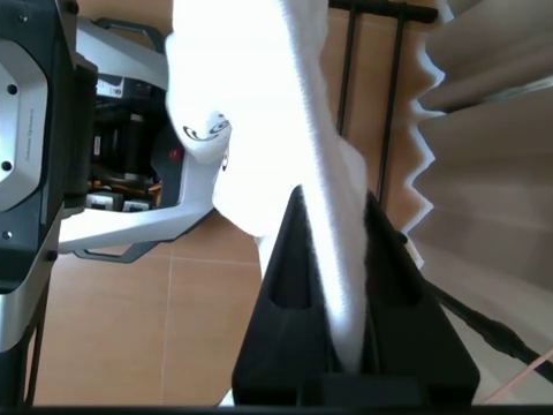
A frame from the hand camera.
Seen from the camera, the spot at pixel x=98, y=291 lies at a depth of 120.8 cm.
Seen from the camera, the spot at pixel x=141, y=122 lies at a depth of 92.1 cm.
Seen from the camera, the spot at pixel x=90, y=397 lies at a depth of 126.4 cm.
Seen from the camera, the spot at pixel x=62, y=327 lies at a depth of 121.3 cm.
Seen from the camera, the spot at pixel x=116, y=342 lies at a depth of 124.4 cm.
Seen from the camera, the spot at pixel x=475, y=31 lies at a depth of 90.9 cm.
